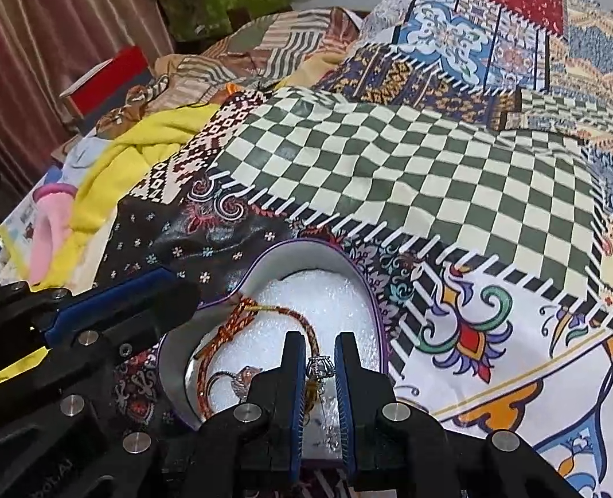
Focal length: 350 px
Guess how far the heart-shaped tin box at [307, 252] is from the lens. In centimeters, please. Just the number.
16.3

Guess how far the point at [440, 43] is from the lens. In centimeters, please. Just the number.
36.9

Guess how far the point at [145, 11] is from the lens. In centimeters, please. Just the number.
124.4

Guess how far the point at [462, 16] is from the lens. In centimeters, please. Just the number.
38.7

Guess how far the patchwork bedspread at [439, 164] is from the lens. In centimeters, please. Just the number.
19.3

